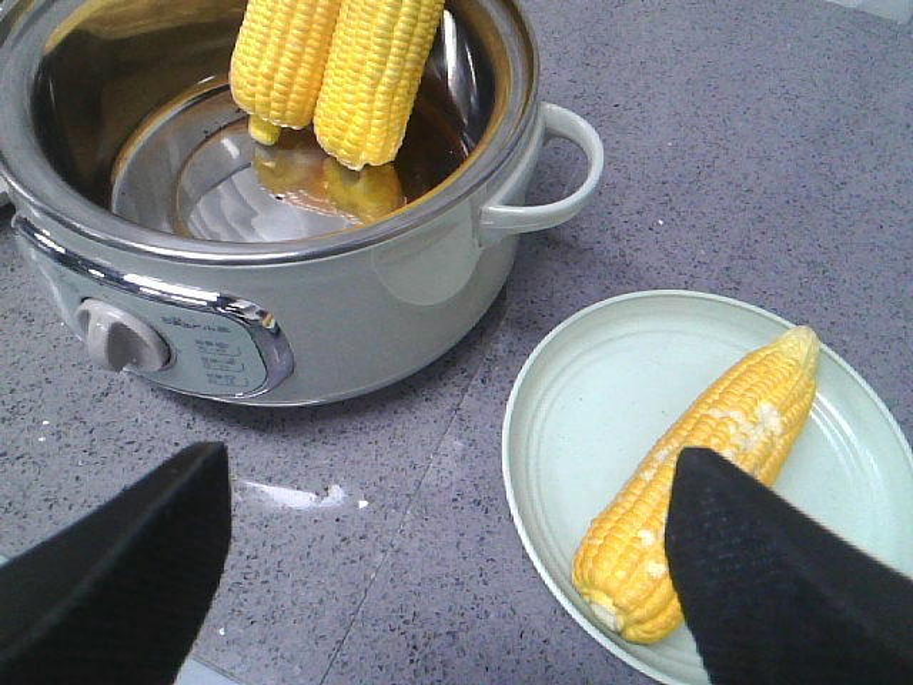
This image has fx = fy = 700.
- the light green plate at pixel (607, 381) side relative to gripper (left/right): Right
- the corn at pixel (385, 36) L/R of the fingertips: Left
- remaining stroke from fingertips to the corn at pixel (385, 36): 26cm
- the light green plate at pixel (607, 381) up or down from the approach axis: Down
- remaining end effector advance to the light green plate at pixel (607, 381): 24cm
